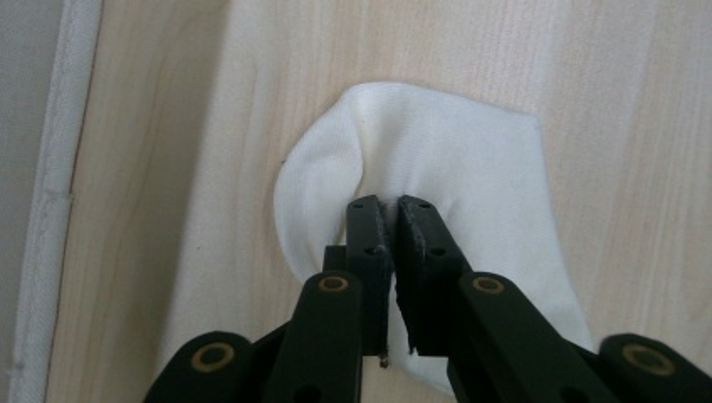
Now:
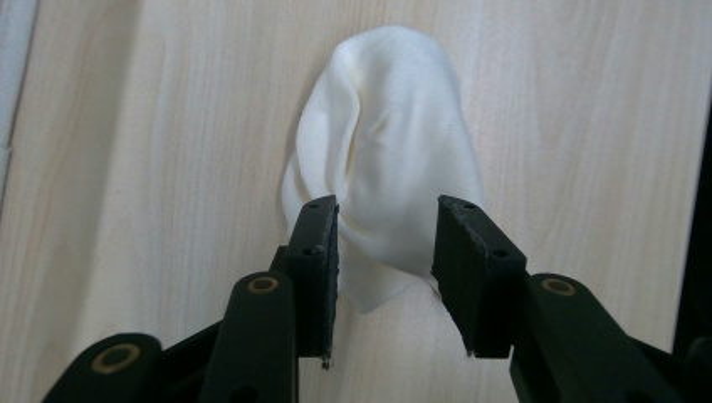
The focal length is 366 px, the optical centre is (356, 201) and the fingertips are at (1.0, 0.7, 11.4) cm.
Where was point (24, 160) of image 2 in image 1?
[88, 209]
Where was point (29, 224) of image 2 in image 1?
[95, 285]
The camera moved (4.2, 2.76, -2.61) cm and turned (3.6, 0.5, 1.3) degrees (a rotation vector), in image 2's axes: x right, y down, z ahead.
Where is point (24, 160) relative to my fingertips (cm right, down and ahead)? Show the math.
In image 1: (88, 209)
Lens distortion: small
With the camera's turn undone = (88, 209) rotated by (-3.6, -0.5, -1.3) degrees = (83, 238)
Parallax in y = 238 - 160 = 78 px
Pixels from centre = 238 - 201 = 37 px
Depth = (focal length * move down - pixels from centre * move ahead) / parallax = (366 * 2.76 - 37 * (-2.61)) / 78 = (1010.16 - (-96.57)) / 78 = 1106.73 / 78 = 14.2 cm
Right of the camera = (x - centre x) * depth / focal length = (24 - 356) * 14.2 / 366 = -12.9 cm
Down from the camera = (y - centre y) * depth / focal length = (160 - 201) * 14.2 / 366 = -1.6 cm
Offset = (right, down, depth) - fingertips = (-12.9, -1.6, 14.2) - (1.0, 0.7, 11.4) = (-13.9, -2.3, 2.8) cm
Would the fingertips close on that exact spot? no
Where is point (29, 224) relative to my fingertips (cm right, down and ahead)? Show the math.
In image 1: (95, 285)
Lens distortion: small
With the camera's turn undone = (95, 285) rotated by (-3.6, -0.5, -1.3) degrees = (88, 316)
Parallax in y = 316 - 224 = 92 px
Pixels from centre = 316 - 201 = 115 px
Depth = (focal length * move down - pixels from centre * move ahead) / parallax = (366 * 2.76 - 115 * (-2.61)) / 92 = (1010.16 - (-300.15)) / 92 = 1310.31 / 92 = 14.2 cm
Right of the camera = (x - centre x) * depth / focal length = (29 - 356) * 14.2 / 366 = -12.7 cm
Down from the camera = (y - centre y) * depth / focal length = (224 - 201) * 14.2 / 366 = 0.9 cm
Offset = (right, down, depth) - fingertips = (-12.7, 0.9, 14.2) - (1.0, 0.7, 11.4) = (-13.7, 0.2, 2.8) cm
Would the fingertips close on that exact spot? no
